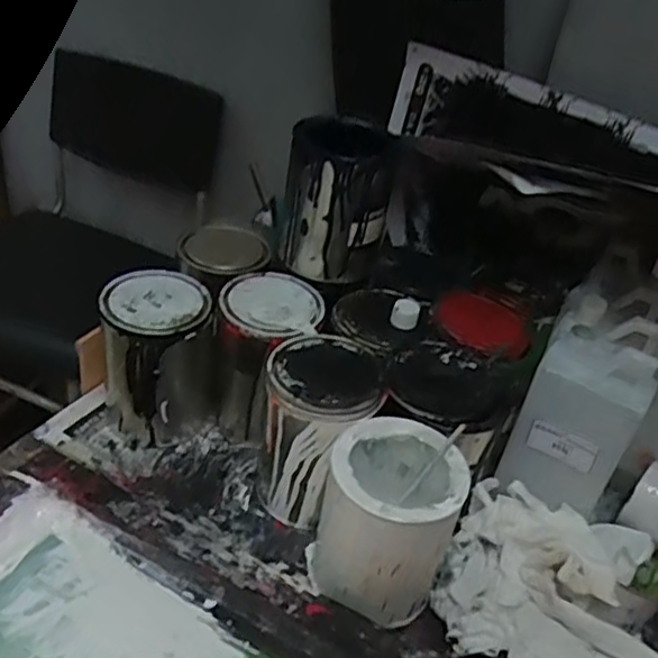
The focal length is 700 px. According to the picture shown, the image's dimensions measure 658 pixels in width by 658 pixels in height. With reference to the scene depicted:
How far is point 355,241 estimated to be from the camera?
710mm

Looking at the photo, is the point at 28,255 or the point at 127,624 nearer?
the point at 127,624

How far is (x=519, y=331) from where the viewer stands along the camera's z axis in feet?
2.31

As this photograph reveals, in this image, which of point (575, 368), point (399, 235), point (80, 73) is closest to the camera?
point (575, 368)

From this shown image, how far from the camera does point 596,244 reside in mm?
748

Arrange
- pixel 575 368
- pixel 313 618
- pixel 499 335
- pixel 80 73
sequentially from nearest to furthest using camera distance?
pixel 313 618 < pixel 575 368 < pixel 499 335 < pixel 80 73

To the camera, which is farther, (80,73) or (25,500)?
(80,73)

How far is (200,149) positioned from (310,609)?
2.828 ft

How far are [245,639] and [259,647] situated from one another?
0.50 inches

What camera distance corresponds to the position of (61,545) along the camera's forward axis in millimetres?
604

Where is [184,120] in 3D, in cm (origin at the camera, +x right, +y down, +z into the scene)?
(-23.4, -33.8, 114.2)

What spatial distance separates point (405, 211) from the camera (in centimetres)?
85.5

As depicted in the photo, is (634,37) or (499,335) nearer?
(634,37)

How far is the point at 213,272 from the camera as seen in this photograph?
0.74 m

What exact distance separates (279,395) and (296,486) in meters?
0.10

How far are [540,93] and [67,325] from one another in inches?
28.52

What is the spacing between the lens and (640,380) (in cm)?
60.4

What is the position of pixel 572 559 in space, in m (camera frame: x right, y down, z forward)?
(0.202, 0.192, 0.585)

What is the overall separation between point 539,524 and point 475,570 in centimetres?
7.1

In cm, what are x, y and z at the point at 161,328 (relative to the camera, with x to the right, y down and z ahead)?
(-15.4, -0.1, 64.3)

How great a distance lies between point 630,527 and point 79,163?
1.01 m

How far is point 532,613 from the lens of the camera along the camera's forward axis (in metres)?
0.60

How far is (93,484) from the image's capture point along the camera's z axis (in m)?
0.62
